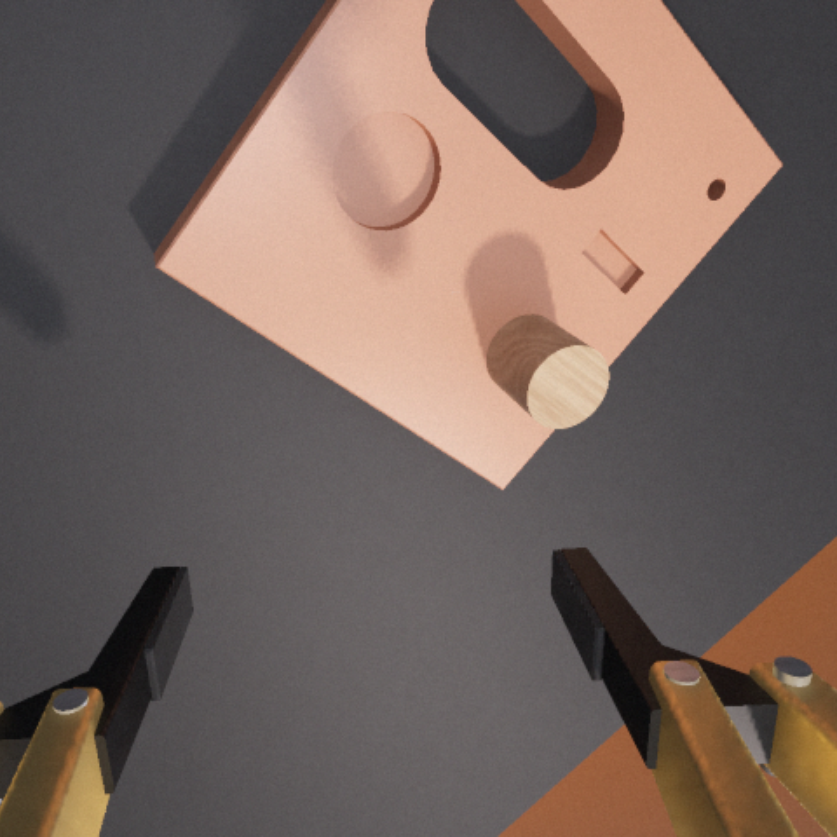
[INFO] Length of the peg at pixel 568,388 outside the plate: 2.1 centimetres
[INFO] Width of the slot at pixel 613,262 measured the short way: 0.7 centimetres
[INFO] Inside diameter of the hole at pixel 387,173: 2.4 centimetres
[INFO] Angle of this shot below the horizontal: 56 deg
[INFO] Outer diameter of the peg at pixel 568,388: 2.0 centimetres
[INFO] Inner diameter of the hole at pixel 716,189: 0.5 centimetres
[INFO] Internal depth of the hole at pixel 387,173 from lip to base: 0.4 centimetres
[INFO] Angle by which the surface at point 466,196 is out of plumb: 90 deg
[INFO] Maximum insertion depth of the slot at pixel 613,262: 0.3 centimetres
